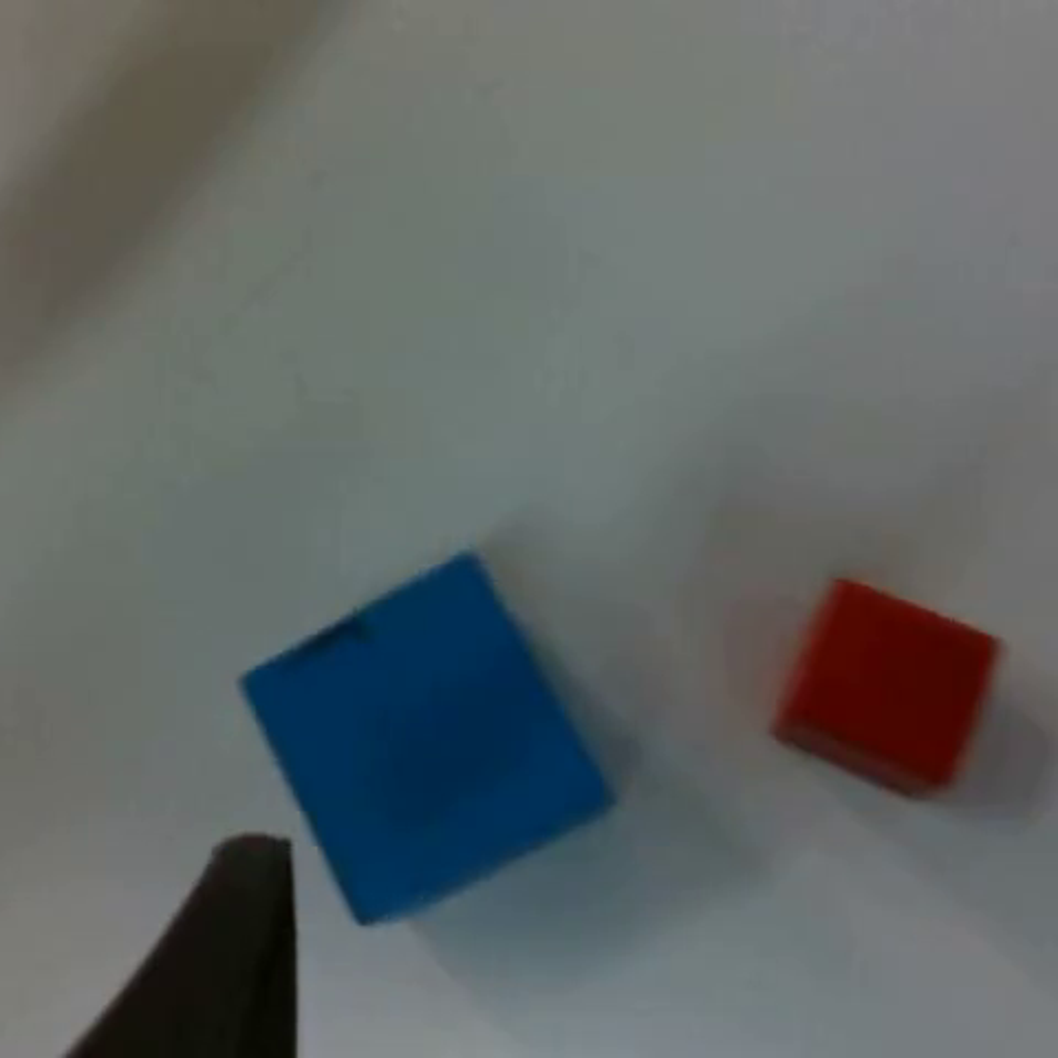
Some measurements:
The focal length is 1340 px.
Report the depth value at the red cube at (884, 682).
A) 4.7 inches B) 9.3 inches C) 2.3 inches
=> B) 9.3 inches
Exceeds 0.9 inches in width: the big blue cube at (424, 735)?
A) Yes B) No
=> A) Yes
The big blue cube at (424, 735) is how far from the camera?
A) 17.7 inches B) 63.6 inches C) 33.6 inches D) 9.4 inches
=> D) 9.4 inches
